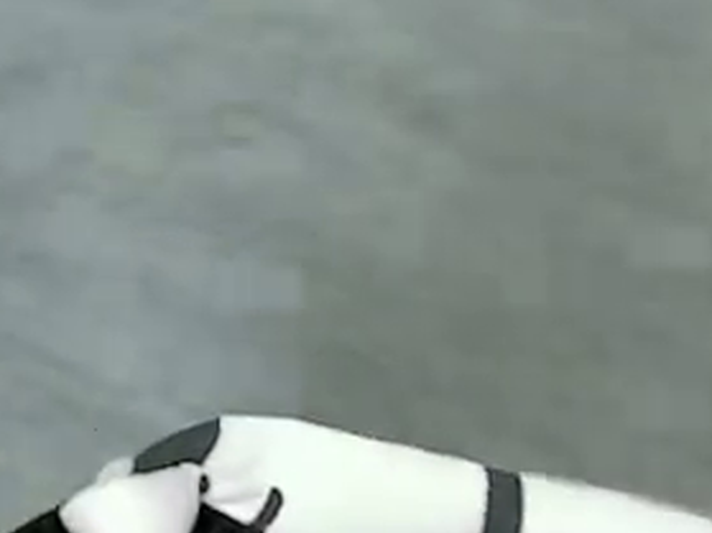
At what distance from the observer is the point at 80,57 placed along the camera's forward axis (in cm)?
20.9

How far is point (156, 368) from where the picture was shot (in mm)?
210

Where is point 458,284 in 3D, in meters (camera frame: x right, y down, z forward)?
(0.019, 0.004, 0.227)

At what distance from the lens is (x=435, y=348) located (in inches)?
8.89

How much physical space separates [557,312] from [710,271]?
33 millimetres

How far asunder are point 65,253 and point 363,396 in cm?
6.2

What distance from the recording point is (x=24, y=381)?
0.672 ft

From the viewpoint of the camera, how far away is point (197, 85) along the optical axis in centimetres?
21.3

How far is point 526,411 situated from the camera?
0.233 meters

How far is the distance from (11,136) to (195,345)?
0.051 m

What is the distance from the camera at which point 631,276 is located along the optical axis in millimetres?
239

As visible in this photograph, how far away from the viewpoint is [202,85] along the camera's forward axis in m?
0.213

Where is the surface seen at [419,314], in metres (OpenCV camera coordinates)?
(0.012, 0.009, 0.224)

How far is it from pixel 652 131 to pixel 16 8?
12.4cm

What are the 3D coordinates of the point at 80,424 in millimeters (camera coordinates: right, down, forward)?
(-50, 29, 207)

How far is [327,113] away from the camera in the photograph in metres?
0.218

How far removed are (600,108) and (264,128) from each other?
6.7 centimetres

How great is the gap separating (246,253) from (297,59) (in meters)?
0.037
